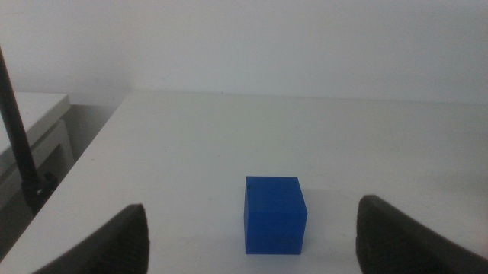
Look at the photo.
**Question:** Working right-to-left across the frame, which of the blue cube @ (x=275, y=208) and the dark thin pole @ (x=11, y=114) gets handled last, the blue cube @ (x=275, y=208) or the dark thin pole @ (x=11, y=114)? Answer in JSON.
**Answer:** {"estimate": "the dark thin pole"}

**Question:** After mirroring the image left-to-right, which would appear higher, the blue cube @ (x=275, y=208) or the dark thin pole @ (x=11, y=114)? Answer in JSON.
**Answer:** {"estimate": "the dark thin pole"}

**Question:** If the wrist turned the camera away from the dark thin pole @ (x=11, y=114), would it be turning left or right? Answer in JSON.
**Answer:** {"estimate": "right"}

**Question:** In top-left-origin pixel coordinates, is the y of the blue cube @ (x=275, y=208) minus the y of the dark thin pole @ (x=11, y=114) negative or positive? Answer in JSON.
**Answer:** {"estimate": "positive"}

